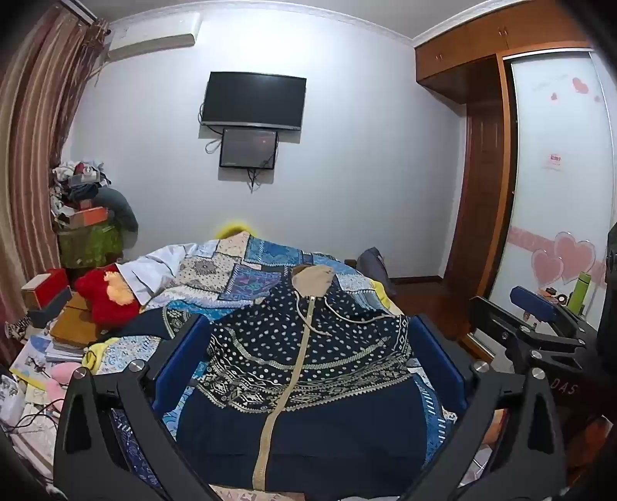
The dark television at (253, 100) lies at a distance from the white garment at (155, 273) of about 137.5 cm.
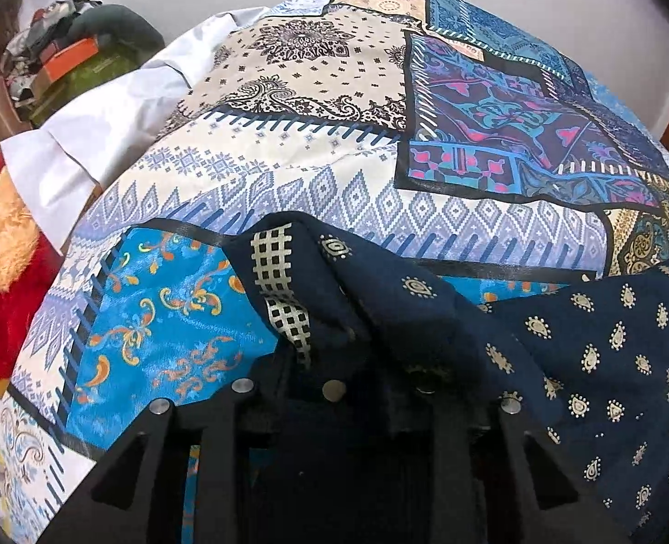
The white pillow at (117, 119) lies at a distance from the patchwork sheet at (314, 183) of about 24.3 cm.
